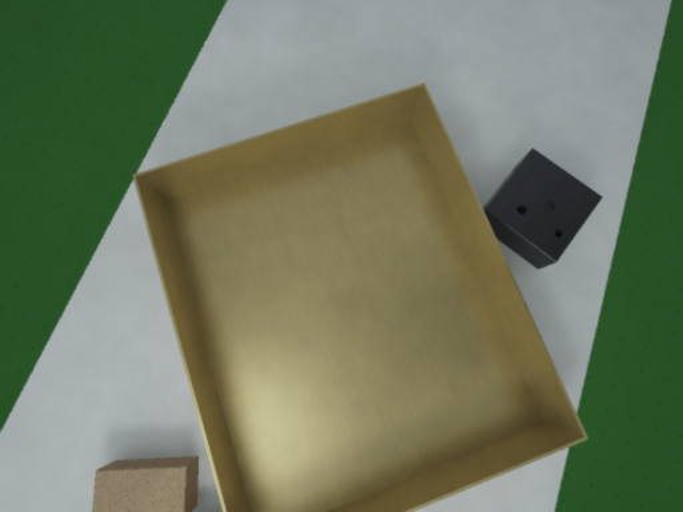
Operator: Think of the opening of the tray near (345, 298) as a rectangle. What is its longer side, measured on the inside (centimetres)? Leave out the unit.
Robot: 34.3
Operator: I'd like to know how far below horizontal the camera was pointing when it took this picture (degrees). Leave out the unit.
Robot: 77
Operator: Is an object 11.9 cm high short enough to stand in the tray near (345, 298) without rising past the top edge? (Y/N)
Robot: N.
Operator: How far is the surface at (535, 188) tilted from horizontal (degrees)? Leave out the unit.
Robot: 0
